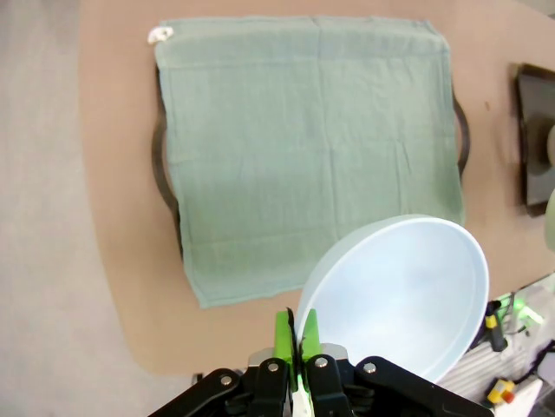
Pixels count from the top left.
- Say whether the bowl at (400, 295) is located less than 30 centimeters from the camera that shot this.
= yes
- distance from camera to the point at (294, 276) in centimeters? Number only.
= 40.6
- In the actual world, the mat at (307, 139) is how far from the bowl at (400, 295) in centimeters? Number only.
= 24.7
- Q: distance between the point at (121, 297) and the point at (342, 43) in centimeters? Number only.
= 44.0
- Estimate depth: the mat at (307, 139). Answer in centimeters. Number only.
= 37.0
- Give the depth of the point at (197, 150) relative to the camera. Answer in centimeters. Number only.
= 34.9
